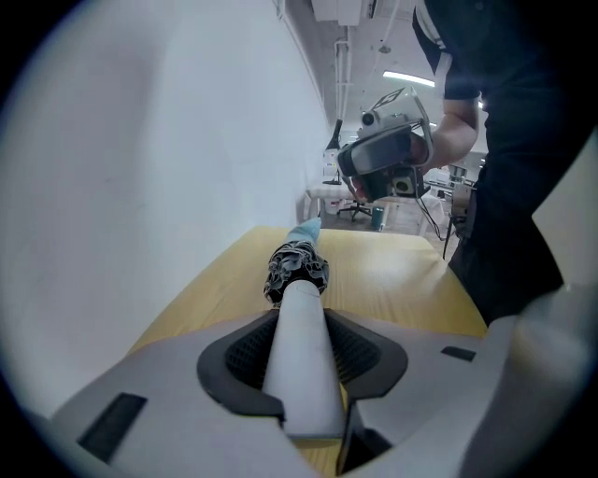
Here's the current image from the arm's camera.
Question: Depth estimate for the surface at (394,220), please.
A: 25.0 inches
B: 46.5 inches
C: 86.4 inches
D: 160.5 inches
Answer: C: 86.4 inches

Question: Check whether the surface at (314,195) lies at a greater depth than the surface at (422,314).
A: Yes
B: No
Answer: A: Yes

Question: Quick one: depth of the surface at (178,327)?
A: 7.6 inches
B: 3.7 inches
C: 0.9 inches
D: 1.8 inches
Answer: A: 7.6 inches

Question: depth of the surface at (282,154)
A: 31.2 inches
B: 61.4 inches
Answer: A: 31.2 inches

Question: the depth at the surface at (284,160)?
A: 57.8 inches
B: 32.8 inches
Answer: B: 32.8 inches

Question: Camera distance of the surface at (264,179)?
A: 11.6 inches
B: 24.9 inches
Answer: B: 24.9 inches

